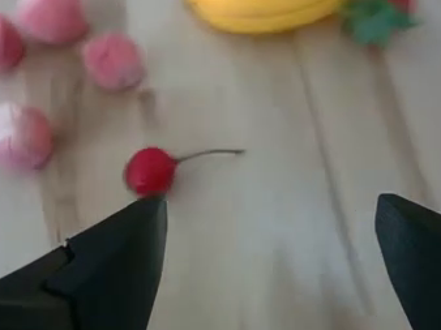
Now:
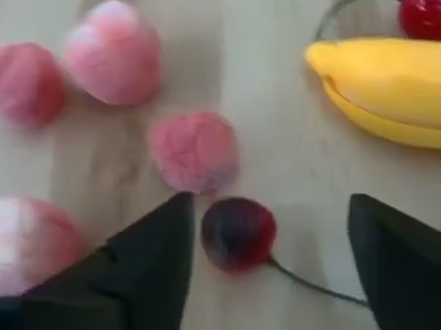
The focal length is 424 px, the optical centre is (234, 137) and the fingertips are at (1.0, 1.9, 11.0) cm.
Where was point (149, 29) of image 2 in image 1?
out of view
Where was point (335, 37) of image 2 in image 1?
out of view
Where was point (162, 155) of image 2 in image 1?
[93, 67]
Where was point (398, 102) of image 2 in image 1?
[237, 5]
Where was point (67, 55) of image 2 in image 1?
[19, 15]
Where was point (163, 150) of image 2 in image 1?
[94, 64]
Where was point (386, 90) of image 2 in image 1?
out of view
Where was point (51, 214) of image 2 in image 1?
[31, 110]
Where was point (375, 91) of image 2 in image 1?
[221, 1]
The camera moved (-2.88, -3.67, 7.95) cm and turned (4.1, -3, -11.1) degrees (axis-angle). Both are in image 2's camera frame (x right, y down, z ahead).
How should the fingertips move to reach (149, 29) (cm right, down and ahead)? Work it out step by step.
Match in image 1: out of view, so can't triangulate
Estimated depth ≈ 13.8 cm
Right of the camera = (x - centre x) × depth / focal length = (149 - 234) × 13.8 / 424 = -2.8 cm
Down from the camera = (y - centre y) × depth / focal length = (29 - 137) × 13.8 / 424 = -3.5 cm
Offset = (right, down, depth) - fingertips = (-2.8, -3.5, 13.8) - (1.0, 1.9, 11.0) = (-3.8, -5.4, 2.8) cm
If I closed now, would that point be between the fingertips? no
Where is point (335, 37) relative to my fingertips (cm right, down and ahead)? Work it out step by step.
Match in image 1: out of view, so can't triangulate
Estimated depth ≈ 16.6 cm
Right of the camera = (x - centre x) × depth / focal length = (335 - 234) × 16.6 / 424 = 4.0 cm
Down from the camera = (y - centre y) × depth / focal length = (37 - 137) × 16.6 / 424 = -3.9 cm
Offset = (right, down, depth) - fingertips = (4.0, -3.9, 16.6) - (1.0, 1.9, 11.0) = (3.0, -5.8, 5.6) cm
If I closed now, would that point be between the fingertips? no
